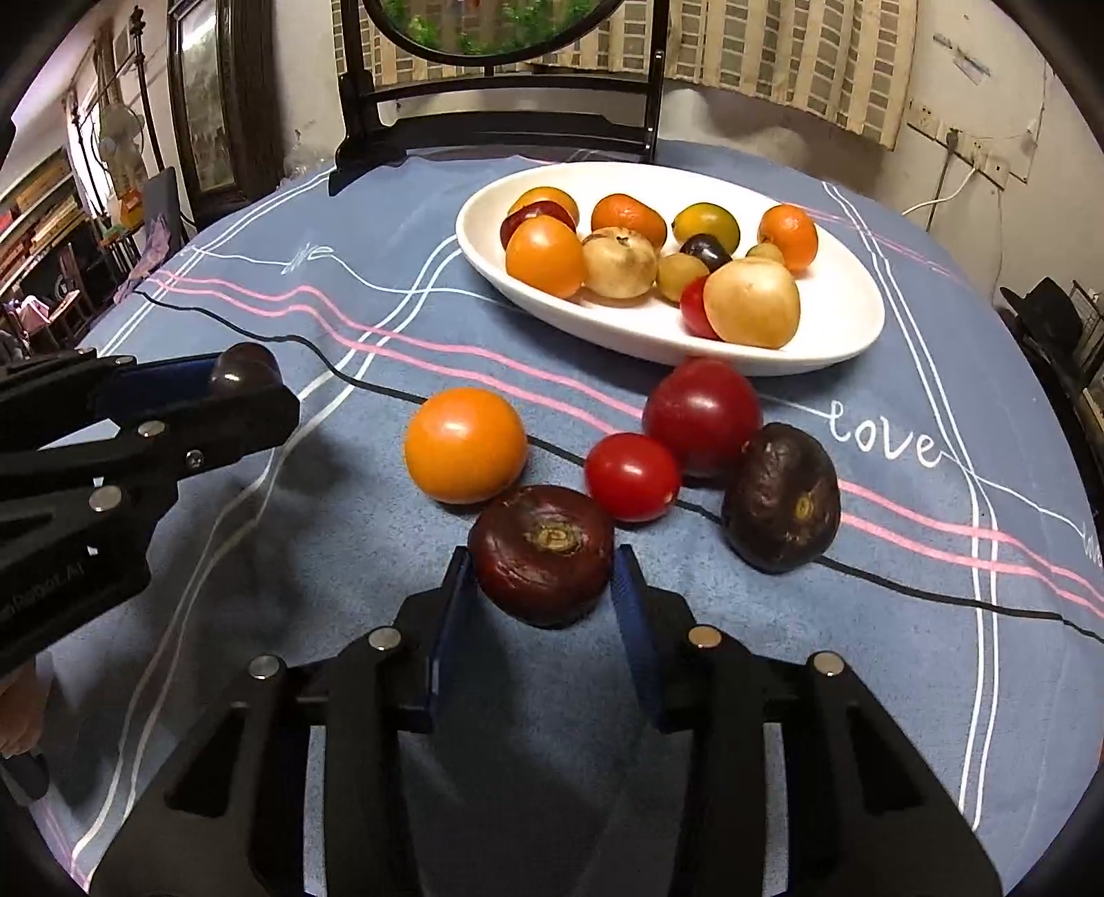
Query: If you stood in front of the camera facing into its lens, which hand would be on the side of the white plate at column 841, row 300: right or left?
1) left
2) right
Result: 1)
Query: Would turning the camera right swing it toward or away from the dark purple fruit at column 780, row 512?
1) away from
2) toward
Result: 2)
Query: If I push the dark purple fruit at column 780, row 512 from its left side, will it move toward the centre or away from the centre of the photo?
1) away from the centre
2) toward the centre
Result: 1)
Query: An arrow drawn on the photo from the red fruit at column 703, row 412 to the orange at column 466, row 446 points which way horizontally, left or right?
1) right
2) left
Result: 2)
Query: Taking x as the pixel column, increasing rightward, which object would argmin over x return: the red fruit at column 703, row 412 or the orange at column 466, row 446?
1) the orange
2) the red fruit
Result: 1)
